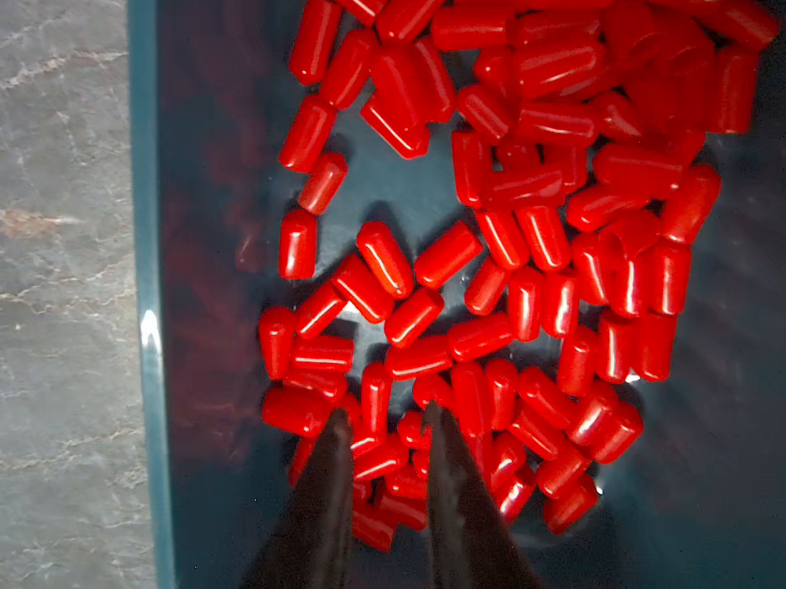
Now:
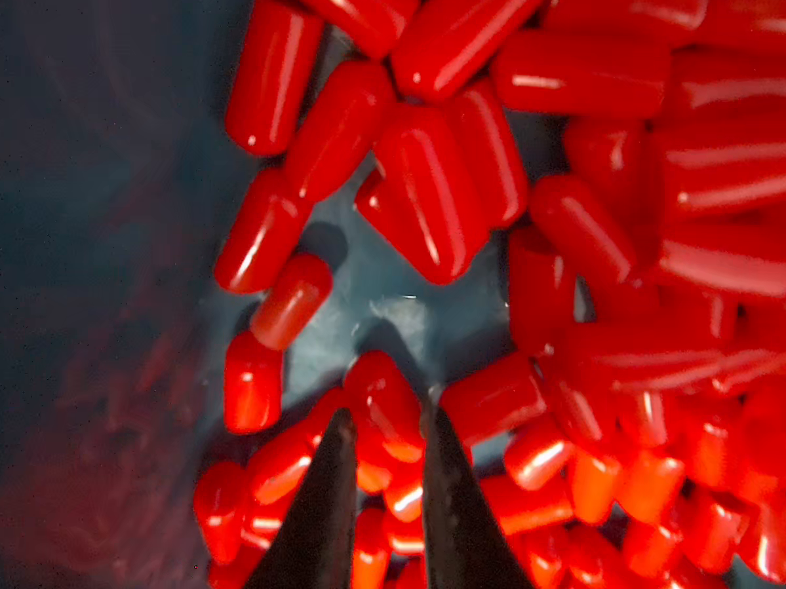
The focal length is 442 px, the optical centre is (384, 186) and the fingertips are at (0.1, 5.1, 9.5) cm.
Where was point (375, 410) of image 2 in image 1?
[374, 256]
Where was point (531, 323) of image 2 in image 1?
[466, 183]
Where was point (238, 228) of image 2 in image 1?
[293, 129]
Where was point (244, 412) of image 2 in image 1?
[292, 261]
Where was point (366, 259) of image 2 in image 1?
[366, 156]
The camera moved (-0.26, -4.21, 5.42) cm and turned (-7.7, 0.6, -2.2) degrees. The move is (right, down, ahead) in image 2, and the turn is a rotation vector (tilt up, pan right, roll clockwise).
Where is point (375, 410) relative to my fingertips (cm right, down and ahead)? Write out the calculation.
Same point in image 1: (374, 256)
Lens distortion: small
With the camera's turn undone = (374, 256) rotated by (7.7, -0.6, 2.2) degrees = (368, 196)
Parallax in y = 196 − 410 = -214 px
Pixels from centre = 196 − 186 = 10 px
Depth = (focal length × move down − pixels from centre × move ahead) / parallax = (442 × (-4.21) − 10 × 5.42) / (-214) = (-1860.82 − 54.2) / (-214) = -1915.02 / (-214) = 8.9 cm
Right of the camera ≈ -0.2 cm
Down from the camera ≈ 4.2 cm
Offset = (right, down, depth) − fingertips = (-0.2, 4.2, 8.9) − (0.1, 5.1, 9.5) = (-0.3, -0.9, -0.6) cm
Between the fingers? maybe
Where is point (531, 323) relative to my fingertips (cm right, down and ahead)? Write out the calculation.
Same point in image 1: (466, 183)
Lens distortion: small
With the camera's turn undone = (466, 183) rotated by (7.7, -0.6, 2.2) degrees = (463, 126)
Parallax in y = 126 − 323 = -197 px
Pixels from centre = 126 − 186 = -60 px
Depth = (focal length × move down − pixels from centre × move ahead) / parallax = (442 × (-4.21) − (-60) × 5.42) / (-197) = (-1860.82 − (-325.2)) / (-197) = -1535.62 / (-197) = 7.8 cm
Right of the camera = (x − centre x) × depth / focal length = (531 − 384) × 7.8 / 442 = 2.6 cm
Down from the camera = (y − centre y) × depth / focal length = (323 − 186) × 7.8 / 442 = 2.4 cm
Offset = (right, down, depth) − fingertips = (2.6, 2.4, 7.8) − (0.1, 5.1, 9.5) = (2.5, -2.7, -1.7) cm
Between the fingers? no
